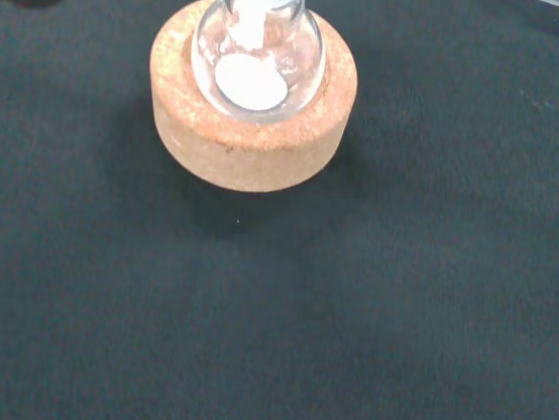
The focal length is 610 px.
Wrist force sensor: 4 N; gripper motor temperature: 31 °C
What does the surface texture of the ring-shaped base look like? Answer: Speckled and grainy, like cork
Let me know the depth of the spot at (98, 5). Give it in cm. Just the number. Answer: 28
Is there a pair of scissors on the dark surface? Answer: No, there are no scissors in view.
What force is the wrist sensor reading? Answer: The wrist force sensor reads 4 N.
whats closer to the camera the spot at (80, 59) or the spot at (154, 419) Answer: spot at (154, 419)
what is distance of the round-bottom flask seen at (259, 60) to the camera
Give it in cm. Just the number. Answer: 22
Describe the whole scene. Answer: A clear, rounded glass vessel sits in a thick, tan, cork-like ring near the top of the view, with something white showing inside it. The ring rests on a dark surface that is mostly empty. A small dark shape is partly visible in the top left corner.
